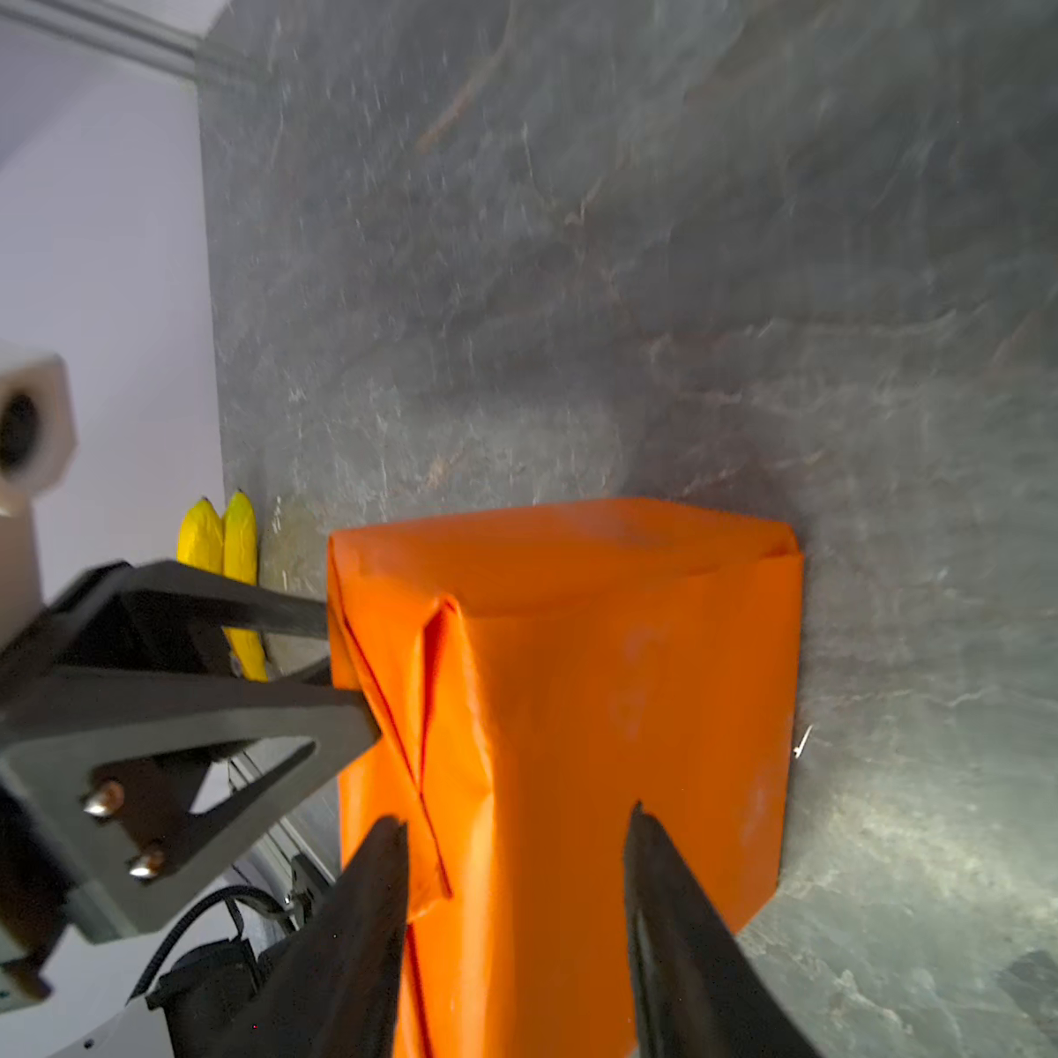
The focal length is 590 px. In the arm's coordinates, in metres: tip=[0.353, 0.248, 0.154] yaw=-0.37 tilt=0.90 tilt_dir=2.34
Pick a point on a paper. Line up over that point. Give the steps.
Paper: pixel (612, 698)
Where the gripper would land: (845, 636)
Gap right in the picture: about -0.016 m
Gap up in the picture: about 0.005 m (measured parallel to the ground, though from here the point appears below the landing spot)
Picture right, in the arm's axes = (cos(yaw), sin(yaw)) = (cos(-0.37), sin(-0.37)) = (0.932, -0.362)
Picture up, in the arm's axes = (-sin(yaw), cos(yaw)) = (0.362, 0.932)
Move = gap right * picture right + gap up * picture up = -0.016 * (0.932, -0.362) + 0.005 * (0.362, 0.932) = (-0.013, 0.010) m
Goal = tip + move = (0.353, 0.248) + (-0.013, 0.010) = (0.340, 0.258) m
Length of the move = sqrt((-0.013)^2 + 0.010^2) = 0.016 m
Already lined up (within 0.02 m)? 0.016 < 0.02, so yes
